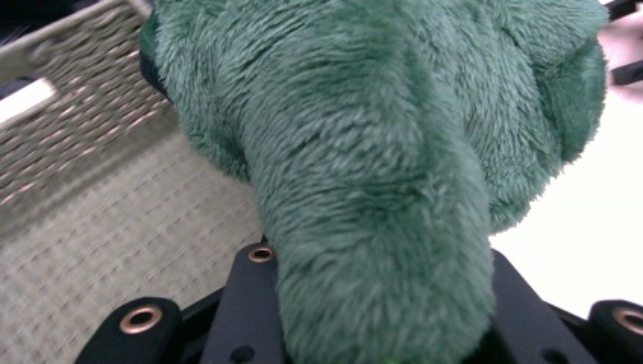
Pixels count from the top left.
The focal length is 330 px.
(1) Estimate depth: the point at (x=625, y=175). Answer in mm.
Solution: The depth is 312 mm.
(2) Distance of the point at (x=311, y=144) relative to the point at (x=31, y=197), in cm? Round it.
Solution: Just about 34 cm.
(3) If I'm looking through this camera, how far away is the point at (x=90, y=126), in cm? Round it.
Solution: Its depth is about 29 cm.
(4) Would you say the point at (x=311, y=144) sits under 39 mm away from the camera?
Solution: nope
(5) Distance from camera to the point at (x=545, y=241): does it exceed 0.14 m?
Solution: yep
